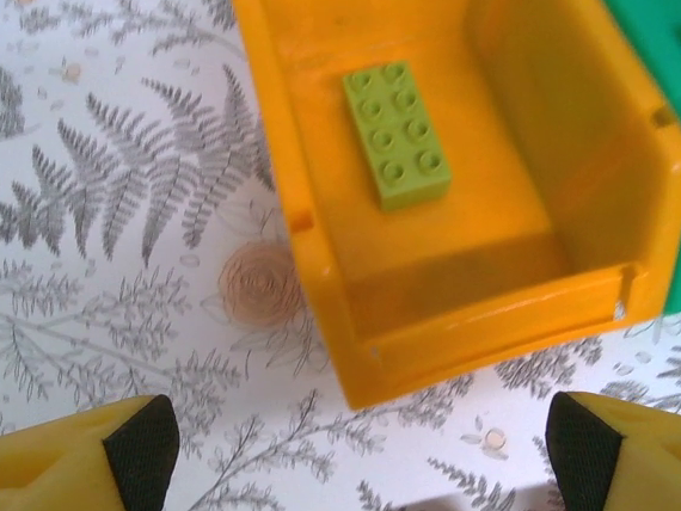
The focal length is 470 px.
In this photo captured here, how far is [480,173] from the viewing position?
21.6 cm

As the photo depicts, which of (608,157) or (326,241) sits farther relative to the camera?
(608,157)

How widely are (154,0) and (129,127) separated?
0.268 ft

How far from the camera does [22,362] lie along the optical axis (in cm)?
20.6

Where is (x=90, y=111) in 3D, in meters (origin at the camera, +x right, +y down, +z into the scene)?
(-0.130, -0.075, 0.241)

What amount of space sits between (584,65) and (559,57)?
0.048 ft

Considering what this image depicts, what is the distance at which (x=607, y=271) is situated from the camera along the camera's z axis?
158 millimetres

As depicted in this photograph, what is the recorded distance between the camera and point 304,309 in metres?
0.205

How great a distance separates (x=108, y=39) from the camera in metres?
0.253

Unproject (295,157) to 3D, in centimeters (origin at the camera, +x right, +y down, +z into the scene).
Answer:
(-1.3, -2.9, 13.9)

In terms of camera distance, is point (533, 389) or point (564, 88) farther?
point (533, 389)

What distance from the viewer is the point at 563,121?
176 mm

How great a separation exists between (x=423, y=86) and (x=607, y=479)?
19.9 cm

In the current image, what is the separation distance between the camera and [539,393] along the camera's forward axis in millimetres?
190

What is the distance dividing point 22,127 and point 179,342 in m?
0.145

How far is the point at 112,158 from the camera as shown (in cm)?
23.2

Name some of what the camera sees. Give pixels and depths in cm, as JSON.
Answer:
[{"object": "lime green brick", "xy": [396, 133], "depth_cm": 20.2}]

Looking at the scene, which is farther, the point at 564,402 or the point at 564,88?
the point at 564,88
